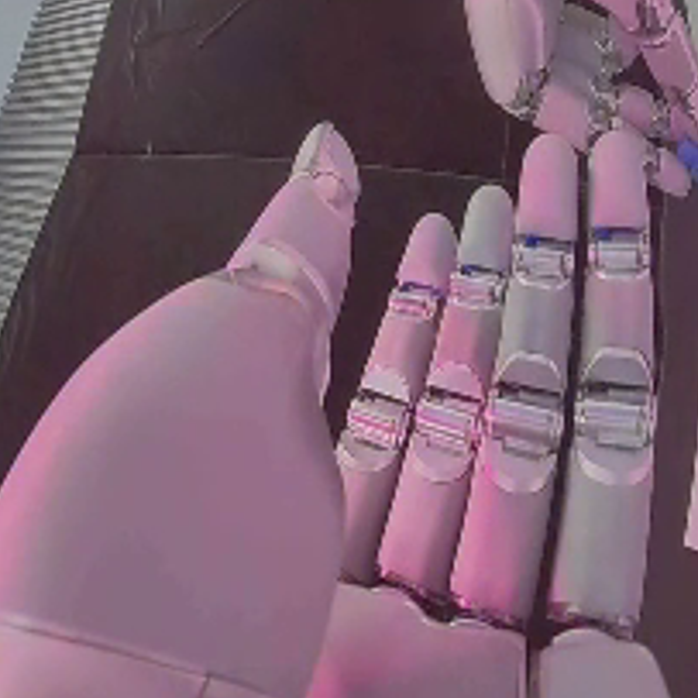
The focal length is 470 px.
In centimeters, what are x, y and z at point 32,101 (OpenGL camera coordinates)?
(-93.7, 59.6, -109.3)

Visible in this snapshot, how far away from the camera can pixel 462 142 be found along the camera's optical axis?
73.7 cm

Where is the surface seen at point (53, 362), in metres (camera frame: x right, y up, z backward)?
(-0.662, -0.032, -0.904)

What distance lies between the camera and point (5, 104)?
114.6 centimetres

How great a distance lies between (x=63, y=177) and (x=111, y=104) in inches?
7.81

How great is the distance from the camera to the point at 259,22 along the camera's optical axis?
34.09 inches

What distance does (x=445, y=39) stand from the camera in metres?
0.76

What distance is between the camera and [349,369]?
0.74 metres

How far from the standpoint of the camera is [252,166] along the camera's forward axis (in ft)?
2.72

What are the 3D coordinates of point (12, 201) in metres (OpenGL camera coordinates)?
(-0.950, 0.333, -1.059)

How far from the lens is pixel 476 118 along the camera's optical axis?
2.407 ft

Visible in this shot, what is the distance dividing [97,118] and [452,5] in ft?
2.77

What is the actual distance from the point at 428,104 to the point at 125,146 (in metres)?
0.67

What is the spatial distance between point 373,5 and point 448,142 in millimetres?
286

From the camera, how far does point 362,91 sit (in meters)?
0.79

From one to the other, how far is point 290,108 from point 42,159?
75.3cm

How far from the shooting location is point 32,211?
3.345ft

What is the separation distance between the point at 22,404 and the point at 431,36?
1095mm
